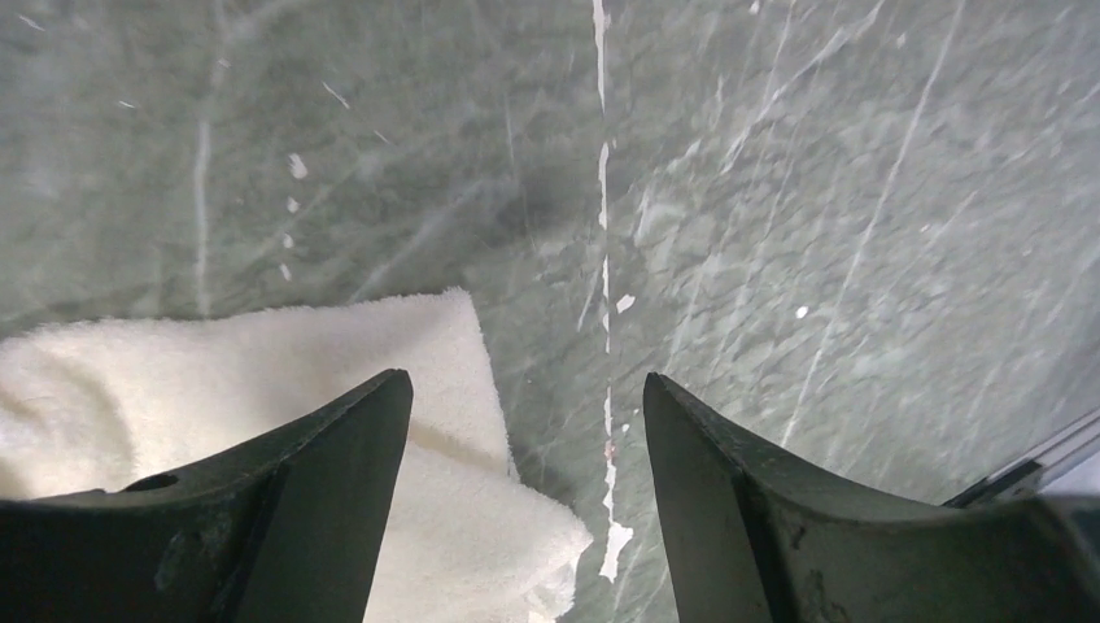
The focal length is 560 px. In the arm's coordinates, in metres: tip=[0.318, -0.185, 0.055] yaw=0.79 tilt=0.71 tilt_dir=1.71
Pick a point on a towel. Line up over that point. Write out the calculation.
Towel: pixel (135, 395)
Spot straight below the gripper: (469, 327)
Offset right in the picture ≈ -0.094 m
Offset up in the picture ≈ -0.005 m
Picture right, in the arm's axes = (cos(yaw), sin(yaw)) = (cos(0.79), sin(0.79)) = (0.704, 0.710)
Picture up, in the arm's axes = (-sin(yaw), cos(yaw)) = (-0.710, 0.704)
Move = offset right × picture right + offset up × picture up = -0.094 × (0.704, 0.710) + (-0.005) × (-0.710, 0.704) = (-0.063, -0.070) m
Goal = tip + move = (0.318, -0.185) + (-0.063, -0.070) = (0.255, -0.255) m
Distance to move = √((-0.063)² + (-0.070)²) = 0.094 m
Lined up to begin with (within 0.02 m)? 0.094 ≥ 0.02, so no
